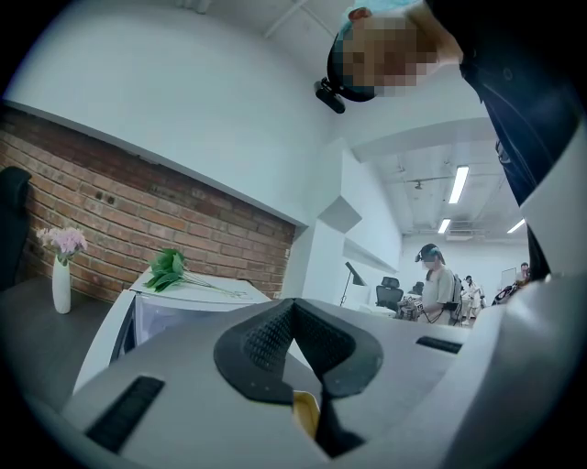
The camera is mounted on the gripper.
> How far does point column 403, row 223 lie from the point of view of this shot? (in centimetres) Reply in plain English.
Relative to the camera, point column 403, row 223 sits at a depth of 400.9 centimetres.
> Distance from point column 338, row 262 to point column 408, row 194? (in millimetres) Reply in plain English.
Straight-line distance, point column 408, row 194 to point column 338, row 262: 3096 millimetres.
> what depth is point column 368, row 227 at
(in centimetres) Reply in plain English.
The distance from the camera to point column 368, row 227 is 176.5 centimetres.
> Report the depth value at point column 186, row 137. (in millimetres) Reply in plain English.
From the lens, point column 186, row 137 is about 429 millimetres away.
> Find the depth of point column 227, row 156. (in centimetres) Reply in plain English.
Point column 227, row 156 is at a depth of 55.8 centimetres.
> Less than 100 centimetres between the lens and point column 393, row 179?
No
